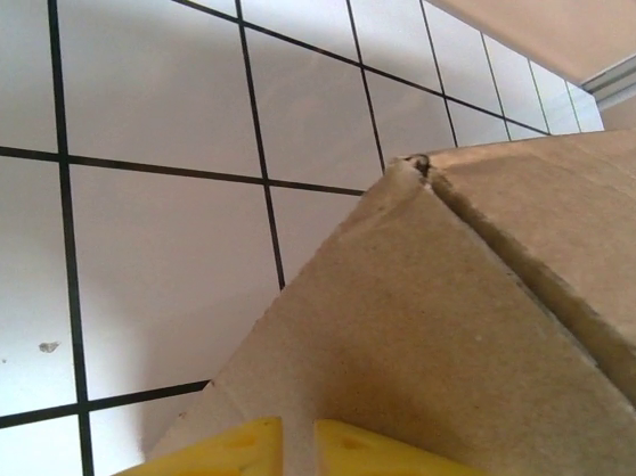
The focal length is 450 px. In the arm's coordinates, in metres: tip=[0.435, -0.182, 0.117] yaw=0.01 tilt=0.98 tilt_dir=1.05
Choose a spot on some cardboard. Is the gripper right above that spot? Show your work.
Cardboard: pixel (480, 346)
Going straight down, the gripper lands at: (132, 436)
Error right in the picture ≈ 0.000 m
Error up in the picture ≈ 0.013 m
Picture right, in the arm's axes = (cos(yaw), sin(yaw)) = (cos(0.01), sin(0.01)) = (1.000, 0.010)
Picture up, in the arm's axes = (-sin(yaw), cos(yaw)) = (-0.010, 1.000)
Move = error right × picture right + error up × picture up = 0.000 × (1.000, 0.010) + 0.013 × (-0.010, 1.000) = (0.000, 0.013) m
Goal = tip + move = (0.435, -0.182) + (0.000, 0.013) = (0.435, -0.169) m
Distance to move = √(0.000² + 0.013²) = 0.013 m
Lined up (within 0.02 m)? 0.013 < 0.02, so yes
